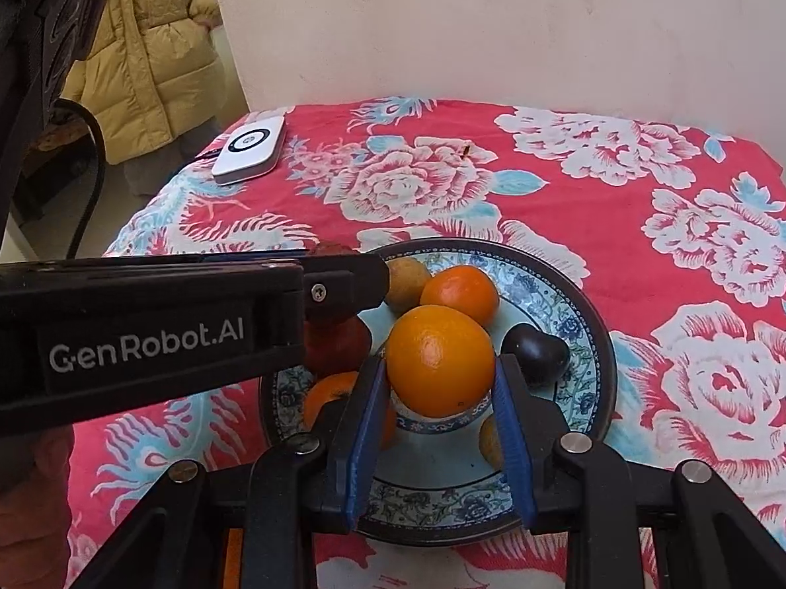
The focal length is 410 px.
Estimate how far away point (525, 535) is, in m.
0.12
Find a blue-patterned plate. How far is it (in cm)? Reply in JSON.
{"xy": [435, 493], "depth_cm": 12.9}
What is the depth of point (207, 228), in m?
0.26
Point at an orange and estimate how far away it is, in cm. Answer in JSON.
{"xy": [439, 353], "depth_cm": 10.8}
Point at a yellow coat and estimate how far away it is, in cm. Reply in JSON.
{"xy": [149, 82], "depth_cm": 61.6}
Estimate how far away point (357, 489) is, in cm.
7.0
